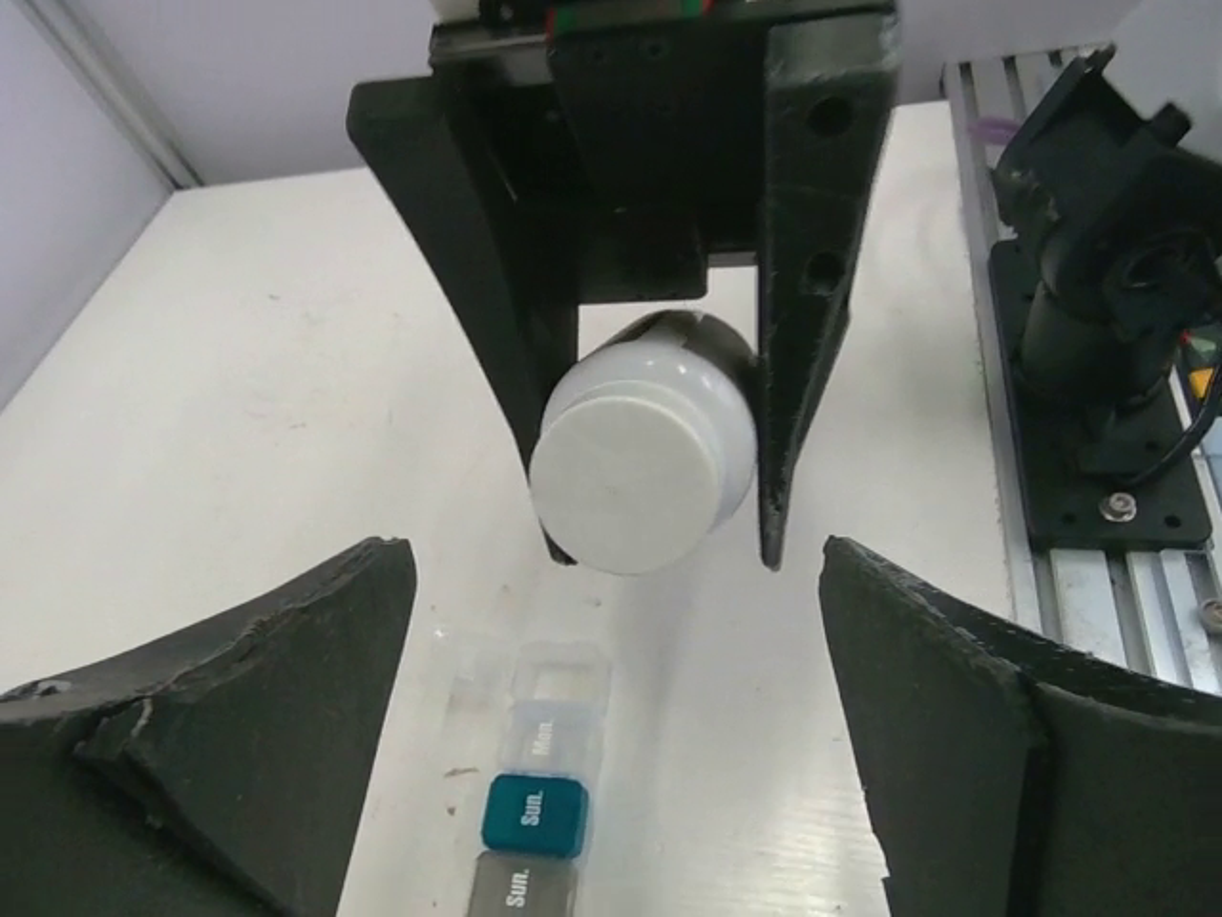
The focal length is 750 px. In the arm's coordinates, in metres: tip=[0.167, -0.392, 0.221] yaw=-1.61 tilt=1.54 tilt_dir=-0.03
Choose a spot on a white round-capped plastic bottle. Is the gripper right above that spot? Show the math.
White round-capped plastic bottle: at (642, 463)
Going straight down, the gripper lands at: (622, 579)
Offset right in the image: about 0.008 m
Offset up in the image: about 0.014 m
Image right, in the arm's axes = (cos(yaw), sin(yaw)) = (cos(-1.61), sin(-1.61)) = (-0.039, -0.999)
Image up, in the arm's axes = (-sin(yaw), cos(yaw)) = (0.999, -0.039)
Move = offset right * image right + offset up * image up = 0.008 * (-0.039, -0.999) + 0.014 * (0.999, -0.039) = (0.014, -0.009) m
Goal = tip + move = (0.167, -0.392) + (0.014, -0.009) = (0.181, -0.401) m
Distance to move = sqrt(0.014^2 + (-0.009)^2) = 0.017 m
Lined up (within 0.02 m)? 0.017 < 0.02, so yes
